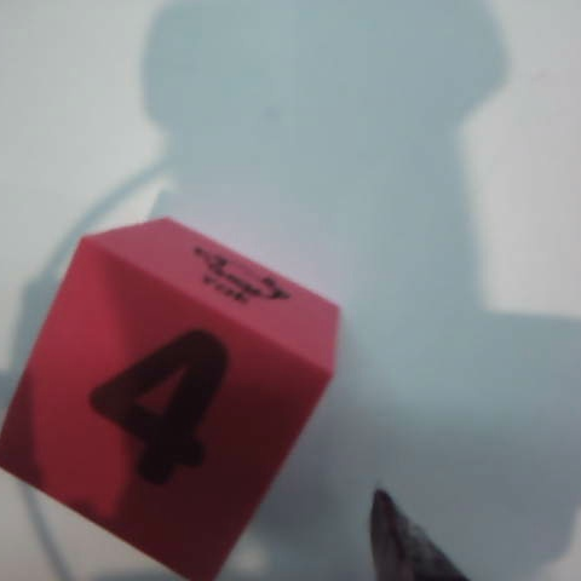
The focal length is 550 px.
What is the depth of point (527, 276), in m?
0.130
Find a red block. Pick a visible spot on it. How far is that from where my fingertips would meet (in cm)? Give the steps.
Where the fingertips would meet: at (176, 503), depth ≈ 9.6 cm
Red block: at (177, 374), depth ≈ 9.8 cm
Ahead = object depth − fingertip depth = 9.8 − 9.6 = 0.2 cm
Right of the fingertips ≈ 0.0 cm
Down from the fingertips ≈ -2.2 cm
Total distance = √(ahead² + right² + down²) = √(0.2² + 0.0² + (-2.2)²) = 2.2 cm
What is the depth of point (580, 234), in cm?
12.6
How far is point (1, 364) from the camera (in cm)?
16.4
